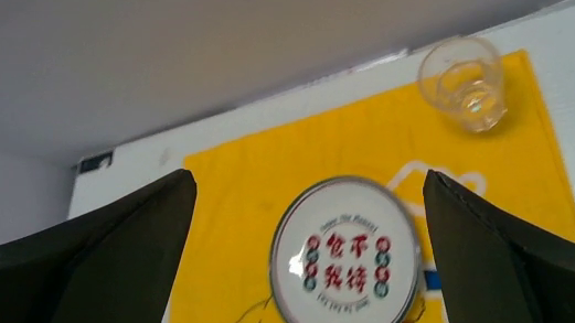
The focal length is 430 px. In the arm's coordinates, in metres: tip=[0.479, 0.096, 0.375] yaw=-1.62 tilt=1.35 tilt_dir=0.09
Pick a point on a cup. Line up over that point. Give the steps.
Cup: pixel (460, 76)
Going straight down, the gripper lands at: (504, 278)
Gap right in the image ≈ -0.006 m
Gap up in the image ≈ 0.209 m
Image right, in the arm's axes = (cos(yaw), sin(yaw)) = (cos(-1.62), sin(-1.62)) = (-0.049, -0.999)
Image up, in the arm's axes = (-sin(yaw), cos(yaw)) = (0.999, -0.049)
Move = gap right * image right + gap up * image up = -0.006 * (-0.049, -0.999) + 0.209 * (0.999, -0.049) = (0.209, -0.004) m
Target = tip + move = (0.479, 0.096) + (0.209, -0.004) = (0.688, 0.092) m
Length of the move = sqrt(0.209^2 + (-0.004)^2) = 0.209 m
Lined up to begin with (within 0.02 m)? 0.209 >= 0.02, so no
